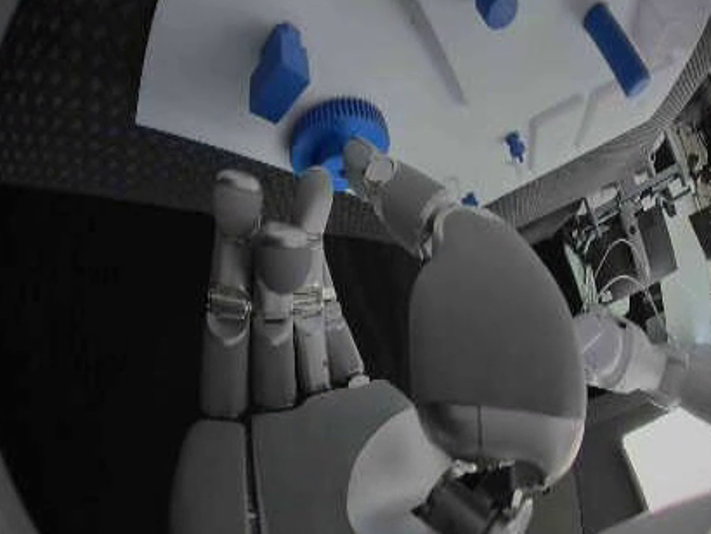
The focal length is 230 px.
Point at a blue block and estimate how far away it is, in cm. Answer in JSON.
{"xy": [278, 75], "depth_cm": 6.2}
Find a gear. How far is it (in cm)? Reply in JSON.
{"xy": [340, 134], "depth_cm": 11.5}
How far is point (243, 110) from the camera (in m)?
0.100
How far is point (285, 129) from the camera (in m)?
0.121
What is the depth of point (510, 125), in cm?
16.2
